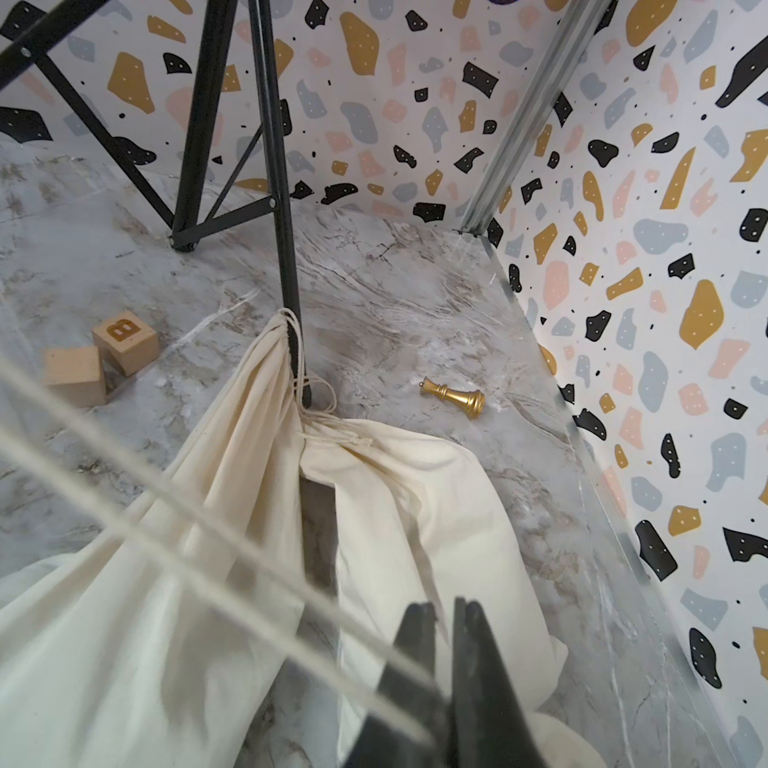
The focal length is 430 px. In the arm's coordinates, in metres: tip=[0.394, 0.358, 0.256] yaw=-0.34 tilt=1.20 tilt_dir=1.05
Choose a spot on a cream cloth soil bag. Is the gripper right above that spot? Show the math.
Cream cloth soil bag: pixel (80, 665)
Spot straight below the gripper: (284, 715)
Gap right in the picture ≈ -0.094 m
Gap up in the picture ≈ 0.004 m
Picture right, in the arm's axes = (cos(yaw), sin(yaw)) = (cos(-0.34), sin(-0.34)) = (0.943, -0.333)
Picture up, in the arm's axes = (-sin(yaw), cos(yaw)) = (0.333, 0.943)
Move = gap right × picture right + gap up × picture up = -0.094 × (0.943, -0.333) + 0.004 × (0.333, 0.943) = (-0.087, 0.035) m
Goal = tip + move = (0.394, 0.358) + (-0.087, 0.035) = (0.307, 0.393) m
Length of the move = √((-0.087)² + 0.035²) = 0.094 m
Lined up (within 0.02 m)? 0.094 ≥ 0.02, so no
